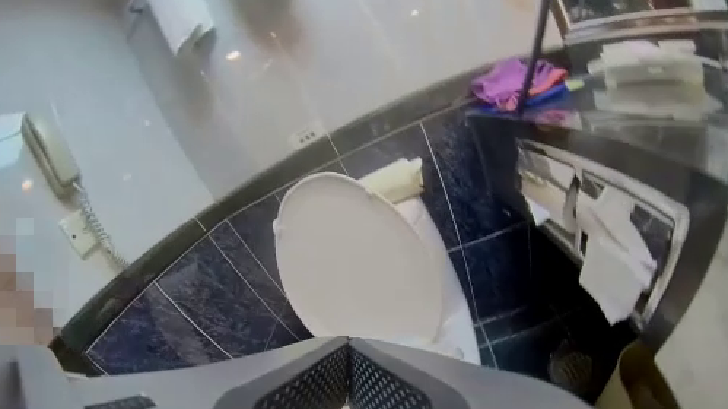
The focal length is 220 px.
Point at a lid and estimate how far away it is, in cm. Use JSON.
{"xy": [356, 269], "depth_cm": 46.4}
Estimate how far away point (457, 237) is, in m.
0.64
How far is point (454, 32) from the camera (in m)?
0.39
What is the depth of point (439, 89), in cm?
46.0
